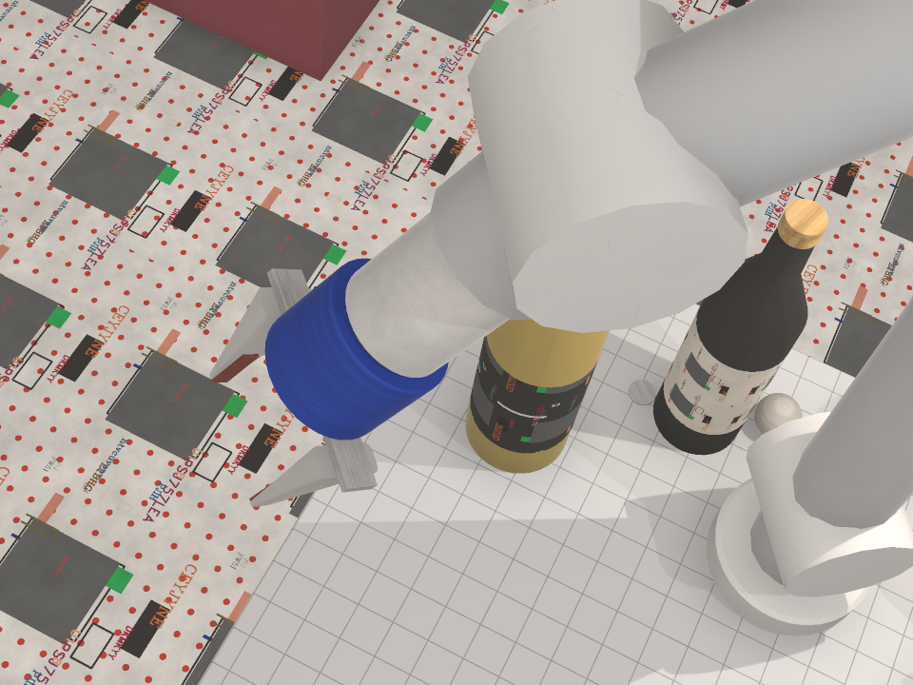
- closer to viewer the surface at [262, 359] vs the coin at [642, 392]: The coin at [642, 392].
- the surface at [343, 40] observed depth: 8.0 ft.
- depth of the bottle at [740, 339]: 3.3 ft.
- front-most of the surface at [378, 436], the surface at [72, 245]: The surface at [378, 436].
